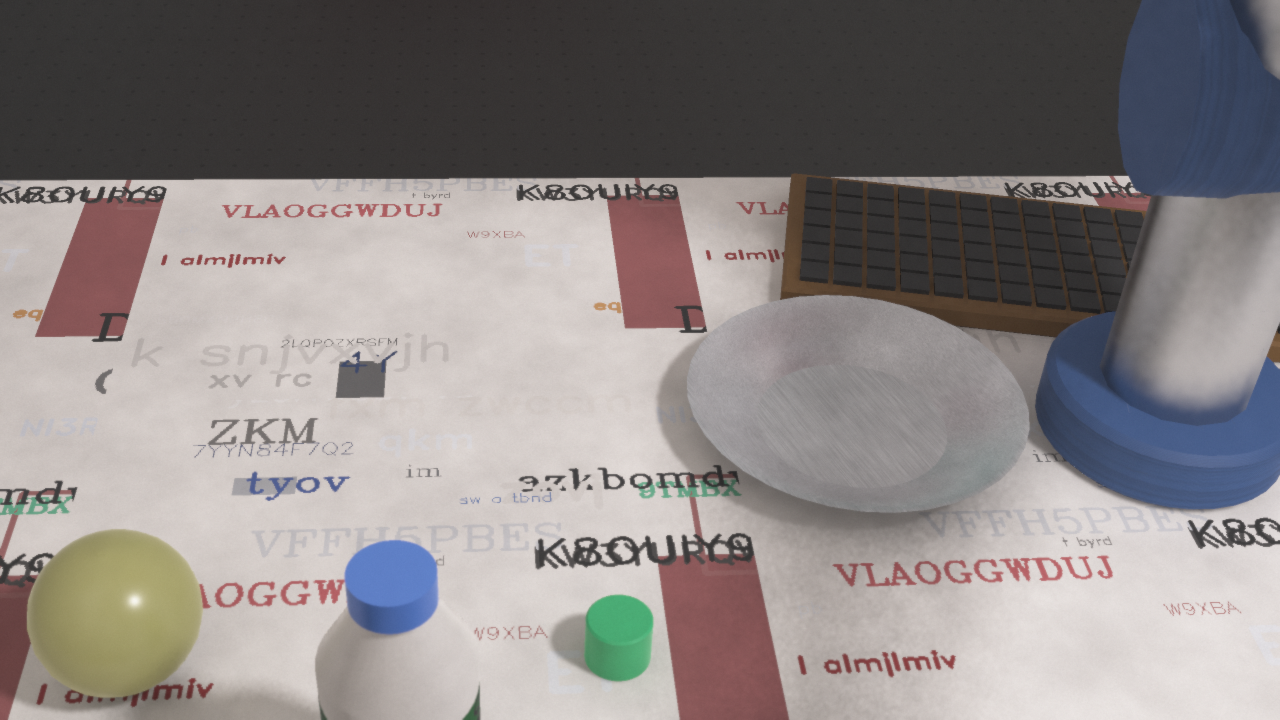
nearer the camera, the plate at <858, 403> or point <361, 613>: point <361, 613>
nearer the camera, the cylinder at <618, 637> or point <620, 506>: the cylinder at <618, 637>
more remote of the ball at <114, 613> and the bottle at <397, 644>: the ball
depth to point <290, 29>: 122 inches
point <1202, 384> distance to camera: 28 inches
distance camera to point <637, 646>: 24 inches
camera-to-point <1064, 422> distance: 29 inches
